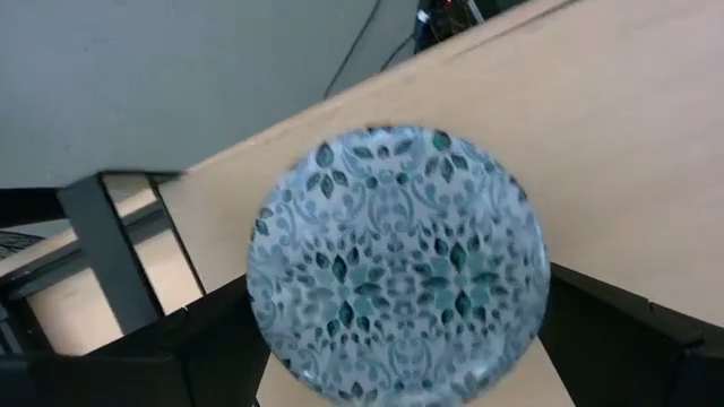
How far is the round tin at pixel (403, 266) from where the picture was taken, in m? Round it. 0.08 meters
